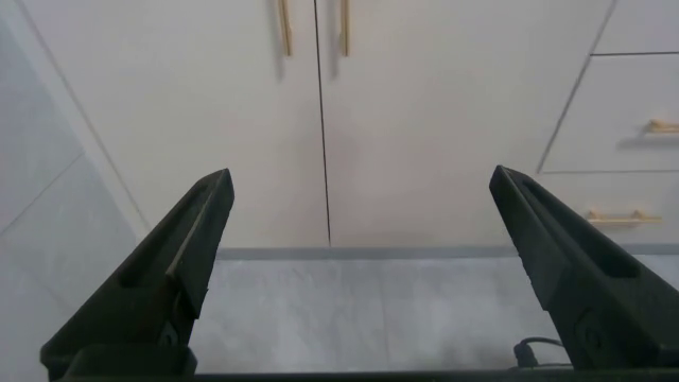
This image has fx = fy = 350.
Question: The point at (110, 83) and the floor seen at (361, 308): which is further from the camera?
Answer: the floor seen at (361, 308)

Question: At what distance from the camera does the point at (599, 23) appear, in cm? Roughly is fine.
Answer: 50 cm

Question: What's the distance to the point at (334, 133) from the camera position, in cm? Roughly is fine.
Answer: 62 cm

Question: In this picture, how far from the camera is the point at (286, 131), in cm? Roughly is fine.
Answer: 61 cm

